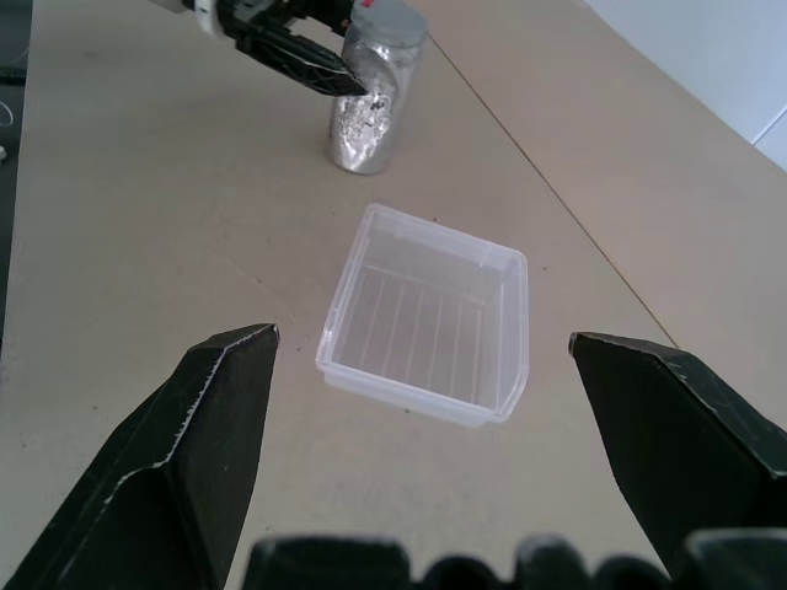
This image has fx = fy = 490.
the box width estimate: 11.5 centimeters
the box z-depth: 30.5 centimeters
